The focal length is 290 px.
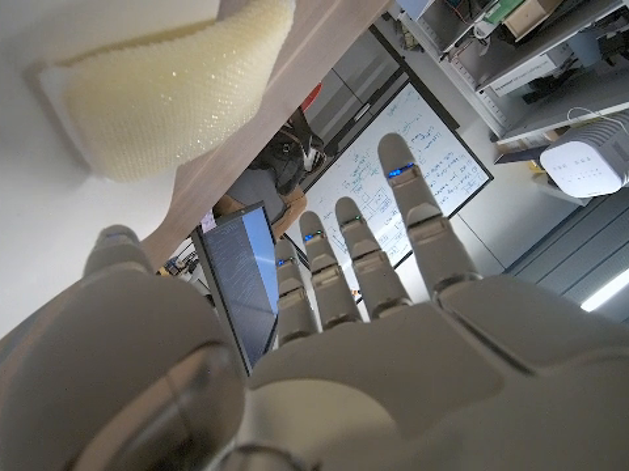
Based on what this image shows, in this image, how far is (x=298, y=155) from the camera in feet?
4.73

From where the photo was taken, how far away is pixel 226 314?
600 millimetres

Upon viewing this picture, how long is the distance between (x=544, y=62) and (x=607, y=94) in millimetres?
308

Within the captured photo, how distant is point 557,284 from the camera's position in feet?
6.73

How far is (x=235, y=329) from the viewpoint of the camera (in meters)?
0.62

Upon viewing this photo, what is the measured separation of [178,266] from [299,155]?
2.598 ft

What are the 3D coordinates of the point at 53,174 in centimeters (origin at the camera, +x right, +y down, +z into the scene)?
(-11.4, -2.5, 11.3)

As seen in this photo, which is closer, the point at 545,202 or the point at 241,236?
the point at 241,236

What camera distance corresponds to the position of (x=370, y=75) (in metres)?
2.15

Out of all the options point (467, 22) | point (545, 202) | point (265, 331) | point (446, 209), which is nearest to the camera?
point (265, 331)

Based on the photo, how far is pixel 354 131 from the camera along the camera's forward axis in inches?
79.29

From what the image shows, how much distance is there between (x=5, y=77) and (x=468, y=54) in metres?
2.40

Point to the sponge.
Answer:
[163, 89]

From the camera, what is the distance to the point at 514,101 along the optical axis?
207.3 cm

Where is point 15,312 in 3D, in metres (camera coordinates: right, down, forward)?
(-0.182, 0.043, 0.151)

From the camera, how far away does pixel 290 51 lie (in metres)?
0.28

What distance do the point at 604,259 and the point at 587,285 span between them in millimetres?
183

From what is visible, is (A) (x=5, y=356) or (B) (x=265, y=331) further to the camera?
(B) (x=265, y=331)
